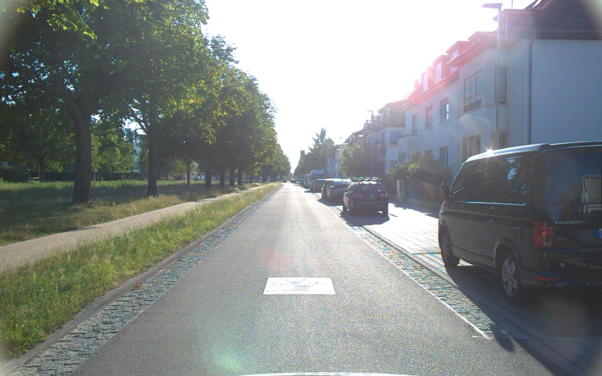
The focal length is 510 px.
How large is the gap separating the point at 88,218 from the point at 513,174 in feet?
43.8

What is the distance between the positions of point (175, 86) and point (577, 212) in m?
15.5

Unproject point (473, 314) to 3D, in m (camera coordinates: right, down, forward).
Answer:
(2.01, 1.49, 6.10)

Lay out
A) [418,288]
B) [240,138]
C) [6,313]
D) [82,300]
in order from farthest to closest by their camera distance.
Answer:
[240,138] > [418,288] > [82,300] > [6,313]

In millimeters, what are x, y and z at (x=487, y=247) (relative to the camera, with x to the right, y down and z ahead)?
(2665, 873, 7433)

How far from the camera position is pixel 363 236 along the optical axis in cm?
1515

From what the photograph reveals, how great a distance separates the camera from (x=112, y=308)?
249 inches

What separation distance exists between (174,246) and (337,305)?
5585 mm

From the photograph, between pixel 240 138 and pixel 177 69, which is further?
pixel 240 138

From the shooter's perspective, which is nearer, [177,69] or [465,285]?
[465,285]

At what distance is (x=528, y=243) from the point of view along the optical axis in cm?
597

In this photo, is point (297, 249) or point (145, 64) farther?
point (145, 64)

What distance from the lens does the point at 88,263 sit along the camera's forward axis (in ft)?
28.4

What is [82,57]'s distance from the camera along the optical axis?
15.1 m

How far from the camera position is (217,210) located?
69.3 feet

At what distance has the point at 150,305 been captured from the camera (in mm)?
6546

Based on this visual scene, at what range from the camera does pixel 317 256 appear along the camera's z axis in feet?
34.6

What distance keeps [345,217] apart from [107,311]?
1614 cm

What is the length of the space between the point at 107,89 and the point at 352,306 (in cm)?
1583

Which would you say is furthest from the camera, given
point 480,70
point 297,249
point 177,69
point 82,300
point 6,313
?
point 480,70

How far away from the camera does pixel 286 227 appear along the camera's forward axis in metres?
17.2

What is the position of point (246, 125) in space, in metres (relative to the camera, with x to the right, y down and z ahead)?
(-6.08, -5.75, 51.71)

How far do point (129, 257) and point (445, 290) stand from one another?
5925 mm
